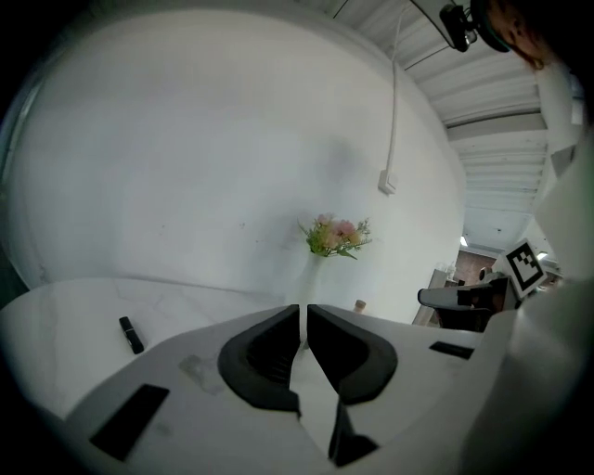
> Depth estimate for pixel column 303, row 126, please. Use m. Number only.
0.407
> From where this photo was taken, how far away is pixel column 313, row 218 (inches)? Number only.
18.6
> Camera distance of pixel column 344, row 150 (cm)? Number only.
47.4
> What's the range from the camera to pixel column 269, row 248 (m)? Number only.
0.437
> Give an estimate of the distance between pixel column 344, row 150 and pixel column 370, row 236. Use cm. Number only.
37.1
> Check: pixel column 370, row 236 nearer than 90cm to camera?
yes
